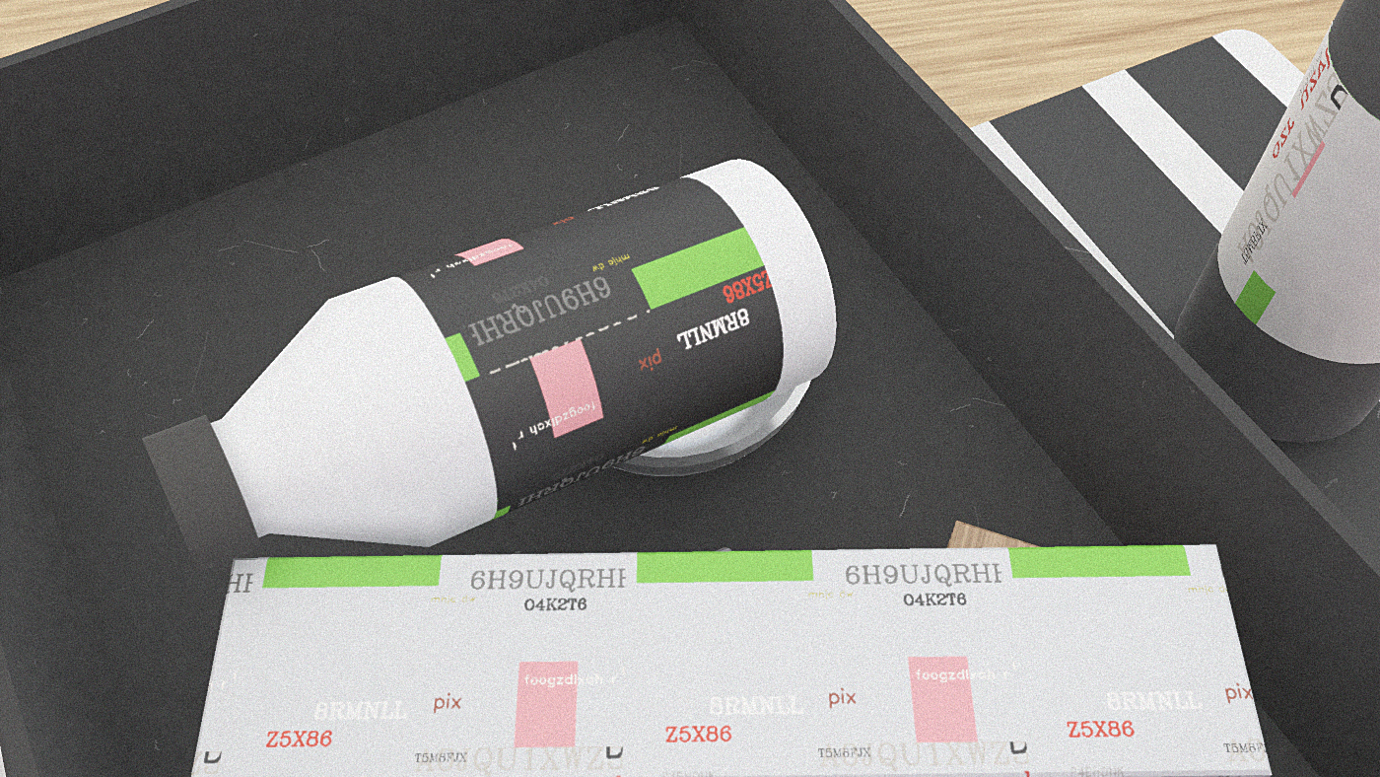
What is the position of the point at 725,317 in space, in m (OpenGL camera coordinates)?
(0.008, 0.016, -0.282)

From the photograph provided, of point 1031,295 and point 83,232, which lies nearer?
point 1031,295

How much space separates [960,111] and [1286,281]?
149 millimetres

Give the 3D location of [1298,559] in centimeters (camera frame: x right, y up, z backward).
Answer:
(13.6, -3.8, -28.4)

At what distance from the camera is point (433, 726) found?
0.806 feet

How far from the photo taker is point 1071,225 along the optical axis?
1.356 feet

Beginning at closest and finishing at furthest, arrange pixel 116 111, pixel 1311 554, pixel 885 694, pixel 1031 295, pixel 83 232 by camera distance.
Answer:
1. pixel 885 694
2. pixel 1311 554
3. pixel 1031 295
4. pixel 116 111
5. pixel 83 232

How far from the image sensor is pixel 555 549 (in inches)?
13.69

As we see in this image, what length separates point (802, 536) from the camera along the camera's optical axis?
34.9 cm

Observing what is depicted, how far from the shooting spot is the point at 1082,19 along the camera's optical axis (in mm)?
469

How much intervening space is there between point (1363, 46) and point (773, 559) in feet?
0.557

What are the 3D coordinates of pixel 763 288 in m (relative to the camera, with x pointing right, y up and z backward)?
(0.016, 0.022, -0.285)

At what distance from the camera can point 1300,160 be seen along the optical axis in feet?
1.001

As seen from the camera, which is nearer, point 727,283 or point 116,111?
point 727,283

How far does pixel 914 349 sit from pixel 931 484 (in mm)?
47

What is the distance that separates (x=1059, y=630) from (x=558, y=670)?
100 millimetres

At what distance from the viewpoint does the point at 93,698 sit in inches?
12.01

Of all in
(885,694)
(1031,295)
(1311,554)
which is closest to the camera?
(885,694)

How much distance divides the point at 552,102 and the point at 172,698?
23.0cm

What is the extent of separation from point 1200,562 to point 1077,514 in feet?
0.301

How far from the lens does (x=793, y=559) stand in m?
0.262

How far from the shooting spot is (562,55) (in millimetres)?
453

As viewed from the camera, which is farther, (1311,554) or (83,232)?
(83,232)
